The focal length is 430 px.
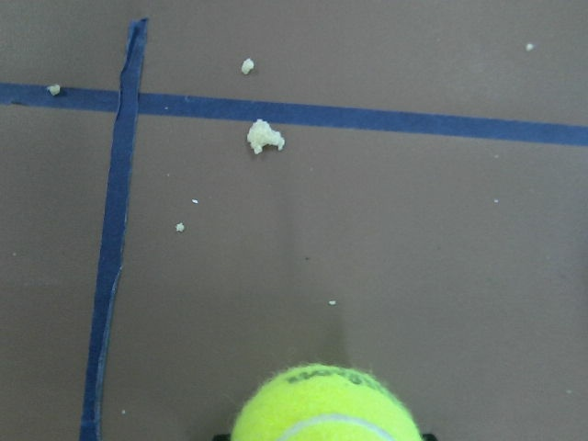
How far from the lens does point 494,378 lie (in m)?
0.188

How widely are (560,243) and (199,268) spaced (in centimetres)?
16.5

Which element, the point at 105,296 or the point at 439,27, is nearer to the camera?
the point at 105,296

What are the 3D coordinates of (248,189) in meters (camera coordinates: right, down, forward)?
(-0.020, -0.015, 0.191)

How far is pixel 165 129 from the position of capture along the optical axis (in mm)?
192

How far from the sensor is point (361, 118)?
198mm

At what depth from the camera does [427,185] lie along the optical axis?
0.196 metres

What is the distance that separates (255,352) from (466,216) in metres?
0.113

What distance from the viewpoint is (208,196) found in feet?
0.623

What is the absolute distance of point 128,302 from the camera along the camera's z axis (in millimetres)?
183

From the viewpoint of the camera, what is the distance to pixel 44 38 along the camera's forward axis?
0.194 metres

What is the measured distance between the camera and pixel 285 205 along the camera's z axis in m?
0.191

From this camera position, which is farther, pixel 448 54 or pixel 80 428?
pixel 448 54

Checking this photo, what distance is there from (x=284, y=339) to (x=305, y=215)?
0.055m

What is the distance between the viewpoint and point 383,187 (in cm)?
19.5

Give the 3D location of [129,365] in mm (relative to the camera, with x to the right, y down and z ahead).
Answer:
(-70, 60, 180)

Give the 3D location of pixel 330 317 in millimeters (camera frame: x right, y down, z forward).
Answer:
(16, 42, 187)

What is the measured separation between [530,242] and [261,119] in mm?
136

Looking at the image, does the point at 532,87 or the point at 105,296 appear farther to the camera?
the point at 532,87

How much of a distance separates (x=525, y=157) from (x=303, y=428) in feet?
0.518

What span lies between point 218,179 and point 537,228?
14.8 centimetres
